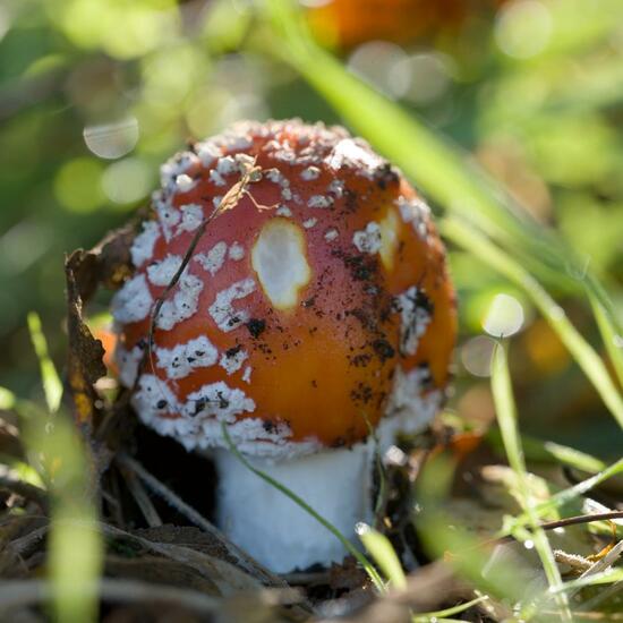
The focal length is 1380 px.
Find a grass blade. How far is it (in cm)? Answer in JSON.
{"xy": [45, 364], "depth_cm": 23.4}
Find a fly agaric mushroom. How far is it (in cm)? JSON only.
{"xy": [286, 324], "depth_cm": 21.1}
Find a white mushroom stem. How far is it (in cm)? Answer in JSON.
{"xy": [284, 517], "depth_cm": 23.3}
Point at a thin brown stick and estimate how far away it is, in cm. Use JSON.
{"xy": [223, 206], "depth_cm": 21.3}
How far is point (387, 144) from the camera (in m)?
0.24
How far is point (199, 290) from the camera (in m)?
0.21
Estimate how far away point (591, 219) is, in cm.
32.4
